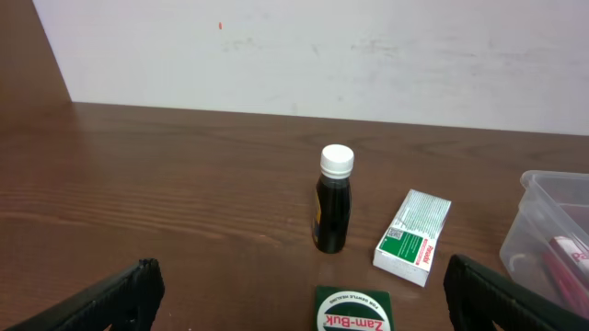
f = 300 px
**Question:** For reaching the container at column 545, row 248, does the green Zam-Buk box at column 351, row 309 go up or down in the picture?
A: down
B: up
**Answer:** B: up

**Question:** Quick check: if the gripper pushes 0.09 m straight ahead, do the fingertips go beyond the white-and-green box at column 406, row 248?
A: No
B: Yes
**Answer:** A: No

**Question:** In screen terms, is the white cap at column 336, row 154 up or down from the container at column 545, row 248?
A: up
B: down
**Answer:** A: up

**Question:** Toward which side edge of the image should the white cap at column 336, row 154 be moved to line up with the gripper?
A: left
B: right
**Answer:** A: left

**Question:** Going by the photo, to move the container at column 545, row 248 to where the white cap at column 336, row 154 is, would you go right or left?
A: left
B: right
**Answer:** A: left

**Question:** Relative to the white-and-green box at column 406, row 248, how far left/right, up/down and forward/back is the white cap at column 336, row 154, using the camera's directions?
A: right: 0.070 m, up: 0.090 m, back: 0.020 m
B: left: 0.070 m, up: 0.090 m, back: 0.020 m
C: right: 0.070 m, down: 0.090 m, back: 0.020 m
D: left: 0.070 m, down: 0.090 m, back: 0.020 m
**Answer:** B: left: 0.070 m, up: 0.090 m, back: 0.020 m

